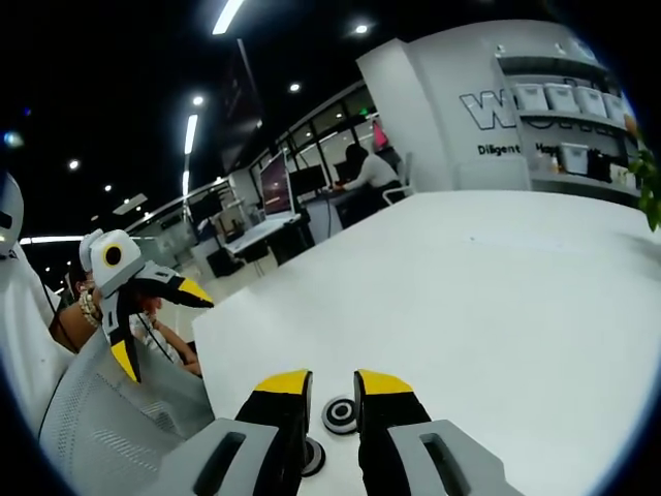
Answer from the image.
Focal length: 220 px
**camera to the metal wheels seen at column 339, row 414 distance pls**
0.169 metres.

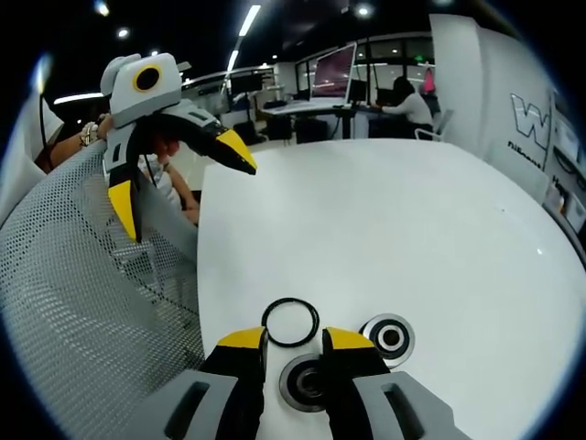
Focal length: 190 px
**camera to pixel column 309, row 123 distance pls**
2.250 metres.

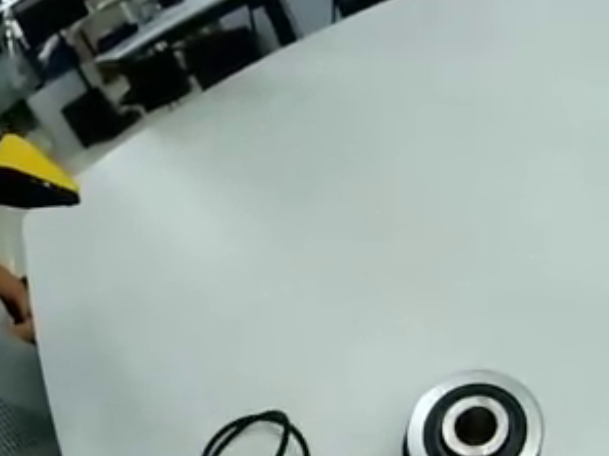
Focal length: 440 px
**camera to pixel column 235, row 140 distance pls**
0.376 metres.

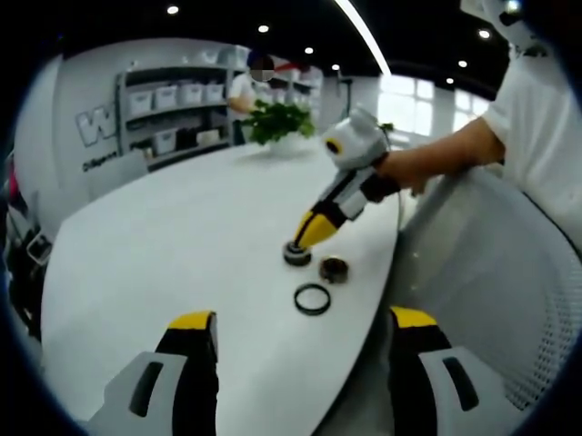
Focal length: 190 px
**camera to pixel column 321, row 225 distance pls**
0.230 metres.

